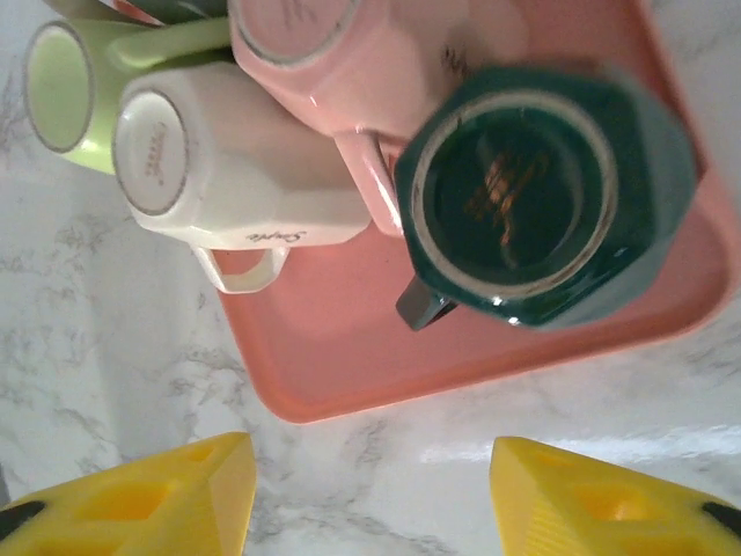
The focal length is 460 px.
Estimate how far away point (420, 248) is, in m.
0.117
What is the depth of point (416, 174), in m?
0.114
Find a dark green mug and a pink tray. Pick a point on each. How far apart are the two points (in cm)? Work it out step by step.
Dark green mug: at (538, 191), depth ≈ 10.2 cm
Pink tray: at (347, 372), depth ≈ 27.5 cm
Offset across the image ≈ 9.1 cm
Depth offset = 27.5 − 10.2 = 17.3 cm
Distance = √(offset across the image² + depth offset²) = √(9.1² + 17.3²) = 19.5 cm
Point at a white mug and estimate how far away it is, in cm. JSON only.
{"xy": [220, 174], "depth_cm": 16.1}
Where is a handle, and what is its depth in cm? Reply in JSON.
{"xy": [420, 307], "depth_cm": 17.3}
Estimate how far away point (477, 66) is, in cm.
15.0
